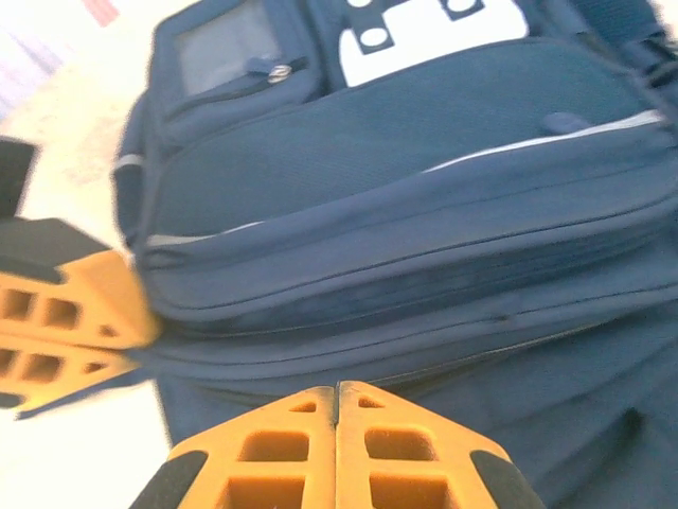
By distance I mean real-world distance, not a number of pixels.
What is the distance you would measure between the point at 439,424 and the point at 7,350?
0.410 feet

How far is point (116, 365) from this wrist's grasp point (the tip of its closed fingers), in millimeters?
90

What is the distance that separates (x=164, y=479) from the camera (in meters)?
0.057

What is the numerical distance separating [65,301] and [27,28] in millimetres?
564

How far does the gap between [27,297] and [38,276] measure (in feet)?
0.033

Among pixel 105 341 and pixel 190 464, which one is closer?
pixel 190 464

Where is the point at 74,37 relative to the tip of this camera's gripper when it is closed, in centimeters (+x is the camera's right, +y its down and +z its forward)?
(-35.7, -32.4, 45.4)

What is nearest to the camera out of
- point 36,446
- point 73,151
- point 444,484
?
point 444,484

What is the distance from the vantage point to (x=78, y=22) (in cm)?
54.3

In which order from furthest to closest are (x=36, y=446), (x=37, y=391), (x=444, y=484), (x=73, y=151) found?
1. (x=73, y=151)
2. (x=36, y=446)
3. (x=37, y=391)
4. (x=444, y=484)

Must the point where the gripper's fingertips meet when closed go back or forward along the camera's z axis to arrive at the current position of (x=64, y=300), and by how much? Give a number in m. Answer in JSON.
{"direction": "forward", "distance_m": 0.042}

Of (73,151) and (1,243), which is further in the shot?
(73,151)

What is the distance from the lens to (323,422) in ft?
0.239

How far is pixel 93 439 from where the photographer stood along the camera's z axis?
283 mm

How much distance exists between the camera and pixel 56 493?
272mm

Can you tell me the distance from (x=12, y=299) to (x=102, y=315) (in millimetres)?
26

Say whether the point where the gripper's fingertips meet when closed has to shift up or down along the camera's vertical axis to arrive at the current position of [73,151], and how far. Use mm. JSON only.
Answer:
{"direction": "up", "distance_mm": 148}

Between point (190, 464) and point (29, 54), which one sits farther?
point (29, 54)

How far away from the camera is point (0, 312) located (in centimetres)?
12.4

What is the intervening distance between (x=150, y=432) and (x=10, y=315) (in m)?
0.180

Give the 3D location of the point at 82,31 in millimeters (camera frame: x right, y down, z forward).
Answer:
(-348, -298, 550)

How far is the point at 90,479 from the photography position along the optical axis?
0.270 metres

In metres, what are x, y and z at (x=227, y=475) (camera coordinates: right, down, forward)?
(-0.016, 0.032, 0.059)

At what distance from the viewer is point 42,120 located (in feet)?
1.648

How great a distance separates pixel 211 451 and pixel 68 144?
514 millimetres

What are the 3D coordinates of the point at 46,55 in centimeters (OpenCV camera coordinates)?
(-38.6, -25.9, 53.6)

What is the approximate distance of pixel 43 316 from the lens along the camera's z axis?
12.6 centimetres
